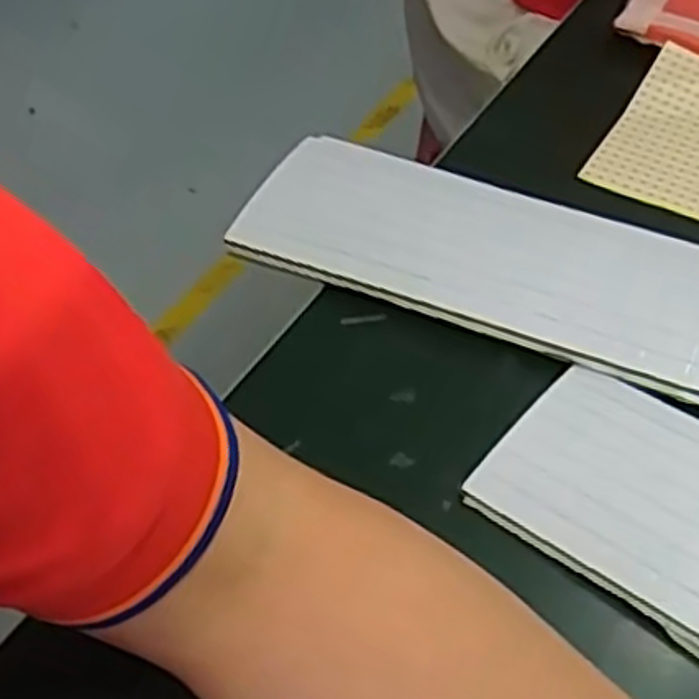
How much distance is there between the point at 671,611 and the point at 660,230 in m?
0.205

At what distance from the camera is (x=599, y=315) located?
424 millimetres

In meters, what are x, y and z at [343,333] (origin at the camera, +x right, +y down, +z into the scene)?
(-0.002, -0.007, 0.442)

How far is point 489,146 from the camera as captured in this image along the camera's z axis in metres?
0.538

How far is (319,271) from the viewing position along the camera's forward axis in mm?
458

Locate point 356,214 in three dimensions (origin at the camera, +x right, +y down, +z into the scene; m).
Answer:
(0.004, -0.066, 0.480)

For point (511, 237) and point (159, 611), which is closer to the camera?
point (159, 611)

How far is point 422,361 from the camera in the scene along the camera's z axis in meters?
0.429

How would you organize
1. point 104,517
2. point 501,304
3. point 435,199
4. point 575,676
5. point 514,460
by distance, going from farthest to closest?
point 435,199 > point 501,304 > point 514,460 > point 575,676 > point 104,517

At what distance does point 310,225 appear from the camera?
0.473 m

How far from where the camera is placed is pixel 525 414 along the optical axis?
1.317 ft

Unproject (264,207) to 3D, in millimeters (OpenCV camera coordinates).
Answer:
(-40, -68, 479)

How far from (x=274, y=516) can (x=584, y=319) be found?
0.635 ft

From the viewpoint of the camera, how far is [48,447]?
0.740 ft

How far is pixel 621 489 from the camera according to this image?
0.370 m

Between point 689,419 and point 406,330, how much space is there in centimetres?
13.2

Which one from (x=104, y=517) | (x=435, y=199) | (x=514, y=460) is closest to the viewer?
(x=104, y=517)

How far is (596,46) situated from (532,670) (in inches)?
17.06

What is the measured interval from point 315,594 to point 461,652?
0.046 m

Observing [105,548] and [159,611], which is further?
[159,611]

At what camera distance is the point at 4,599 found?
26.0cm

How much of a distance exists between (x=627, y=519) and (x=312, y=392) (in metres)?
0.140

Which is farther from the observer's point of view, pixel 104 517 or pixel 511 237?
pixel 511 237
